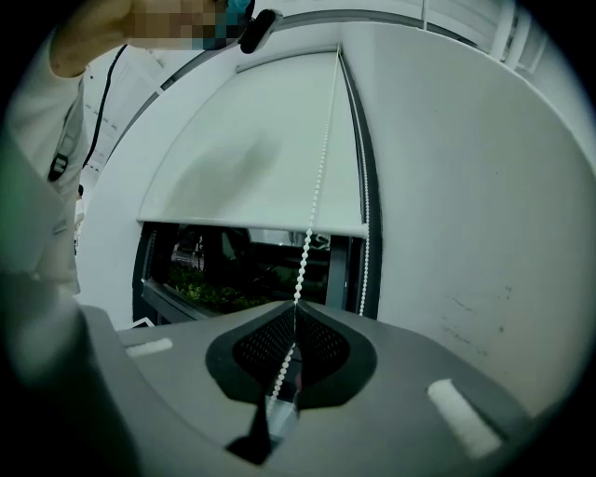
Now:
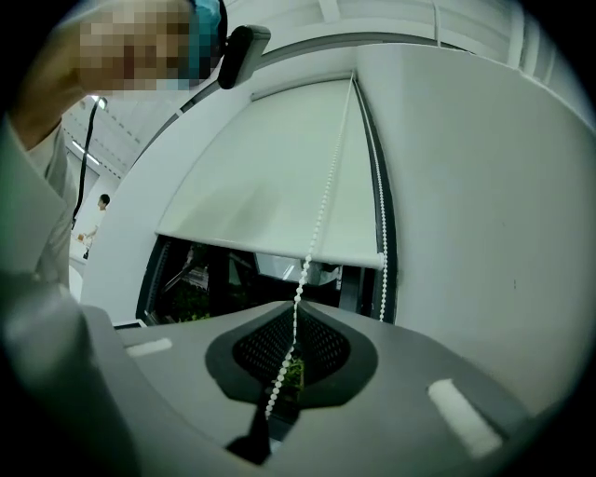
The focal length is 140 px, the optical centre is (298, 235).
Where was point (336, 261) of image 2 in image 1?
moved
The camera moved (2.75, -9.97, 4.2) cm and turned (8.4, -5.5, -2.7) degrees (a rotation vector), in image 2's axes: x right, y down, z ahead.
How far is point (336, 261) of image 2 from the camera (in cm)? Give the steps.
Match in image 1: it moved, so can't triangulate
Depth by eye ≈ 11.6 cm
